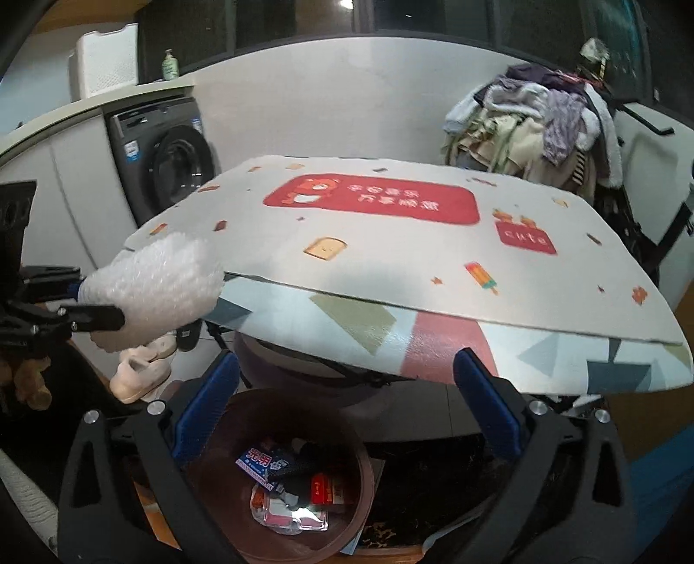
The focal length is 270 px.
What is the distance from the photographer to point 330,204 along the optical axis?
0.425 metres

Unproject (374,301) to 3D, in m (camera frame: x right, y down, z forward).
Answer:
(0.026, 0.022, 0.251)

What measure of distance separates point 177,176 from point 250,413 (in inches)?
49.18

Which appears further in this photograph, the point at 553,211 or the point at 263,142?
the point at 263,142

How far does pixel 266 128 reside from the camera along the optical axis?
1176 mm

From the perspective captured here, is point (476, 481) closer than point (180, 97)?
Yes

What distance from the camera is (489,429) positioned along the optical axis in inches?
2.82

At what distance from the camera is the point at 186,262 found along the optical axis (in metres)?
0.130

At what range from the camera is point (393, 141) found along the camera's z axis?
3.896 ft

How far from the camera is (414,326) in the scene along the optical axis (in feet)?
0.742

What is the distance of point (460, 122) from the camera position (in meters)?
0.917

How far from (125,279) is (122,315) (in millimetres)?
21

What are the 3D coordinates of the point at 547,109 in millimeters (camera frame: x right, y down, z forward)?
(672, -567, 568)

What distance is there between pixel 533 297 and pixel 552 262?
0.093m

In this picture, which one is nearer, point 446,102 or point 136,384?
point 136,384

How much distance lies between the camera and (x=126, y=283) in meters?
0.111

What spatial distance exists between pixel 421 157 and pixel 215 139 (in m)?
1.115

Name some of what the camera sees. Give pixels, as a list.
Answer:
- bin [299, 538]
